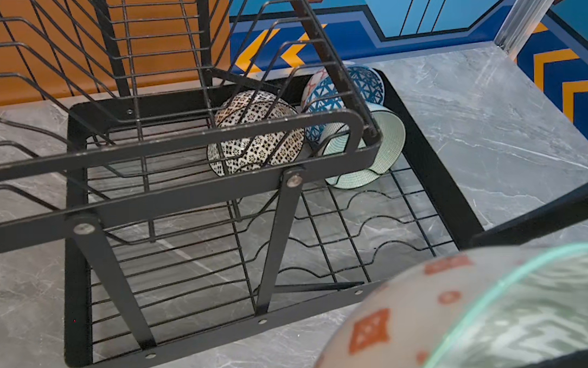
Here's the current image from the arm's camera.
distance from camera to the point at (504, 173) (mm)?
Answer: About 543 millimeters.
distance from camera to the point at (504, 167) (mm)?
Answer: About 550 millimeters.
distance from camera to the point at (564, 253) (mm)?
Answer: About 77 millimeters.
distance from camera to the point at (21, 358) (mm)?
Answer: About 336 millimeters.
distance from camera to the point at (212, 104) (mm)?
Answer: About 485 millimeters.
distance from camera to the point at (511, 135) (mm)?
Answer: About 592 millimeters.
